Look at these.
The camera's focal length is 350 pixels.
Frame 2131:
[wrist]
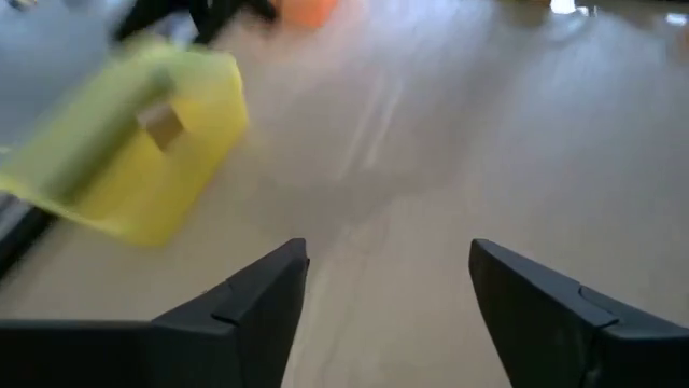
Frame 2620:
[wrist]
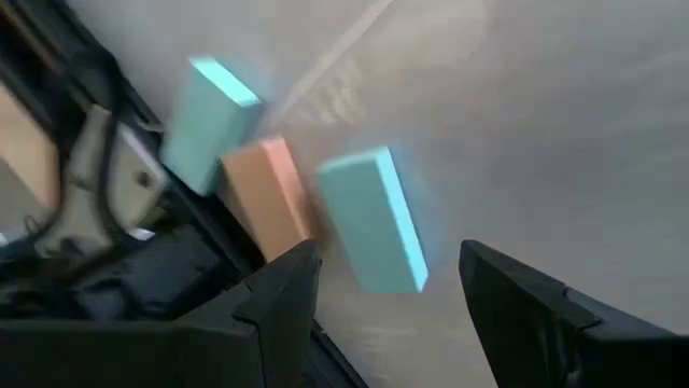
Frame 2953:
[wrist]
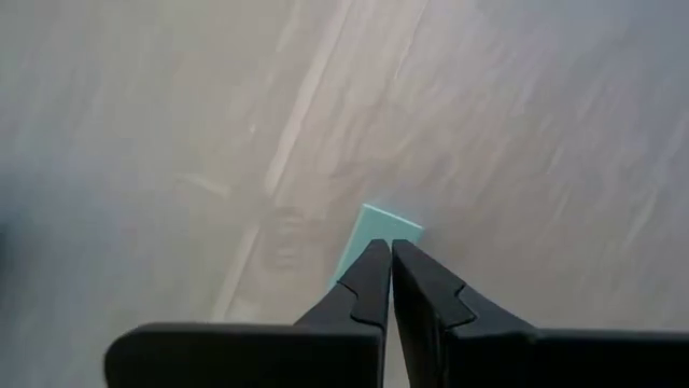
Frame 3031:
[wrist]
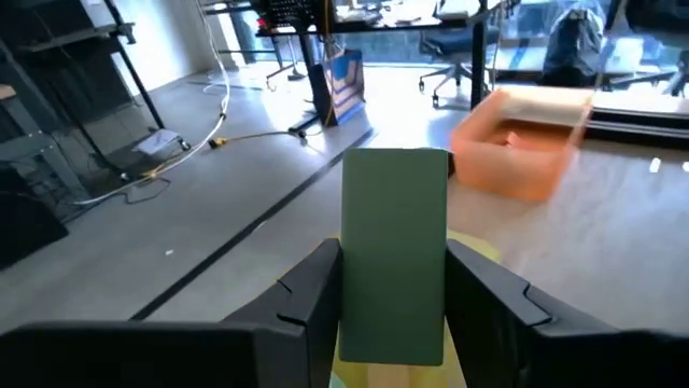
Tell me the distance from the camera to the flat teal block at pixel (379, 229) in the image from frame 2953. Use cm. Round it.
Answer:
17 cm
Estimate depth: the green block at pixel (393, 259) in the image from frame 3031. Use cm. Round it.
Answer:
9 cm
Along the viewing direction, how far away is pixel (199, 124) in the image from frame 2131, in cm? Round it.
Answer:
29 cm
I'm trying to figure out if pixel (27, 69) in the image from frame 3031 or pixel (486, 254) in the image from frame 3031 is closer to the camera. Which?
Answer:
pixel (486, 254) in the image from frame 3031
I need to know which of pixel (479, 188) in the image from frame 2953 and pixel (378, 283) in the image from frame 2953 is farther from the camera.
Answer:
pixel (479, 188) in the image from frame 2953
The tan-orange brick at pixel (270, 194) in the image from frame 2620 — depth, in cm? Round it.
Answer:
16 cm
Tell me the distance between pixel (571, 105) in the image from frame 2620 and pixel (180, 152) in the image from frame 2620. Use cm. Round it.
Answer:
17 cm
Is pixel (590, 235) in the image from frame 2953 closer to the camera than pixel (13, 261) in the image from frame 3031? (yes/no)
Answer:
yes
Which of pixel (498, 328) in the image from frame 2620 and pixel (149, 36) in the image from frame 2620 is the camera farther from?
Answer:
pixel (149, 36) in the image from frame 2620
